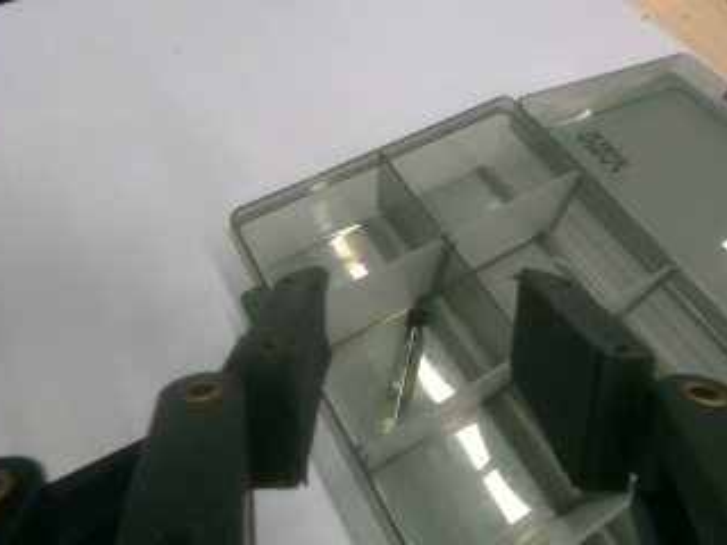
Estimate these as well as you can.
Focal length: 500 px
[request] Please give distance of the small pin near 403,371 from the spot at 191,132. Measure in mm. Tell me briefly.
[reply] About 167 mm apart.
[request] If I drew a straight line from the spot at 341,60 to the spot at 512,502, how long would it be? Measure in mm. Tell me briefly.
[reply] My estimate is 244 mm.
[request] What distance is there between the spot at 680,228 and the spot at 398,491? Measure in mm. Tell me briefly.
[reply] Looks like 174 mm.
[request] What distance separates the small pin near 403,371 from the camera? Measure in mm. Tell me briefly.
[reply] I'd say 194 mm.
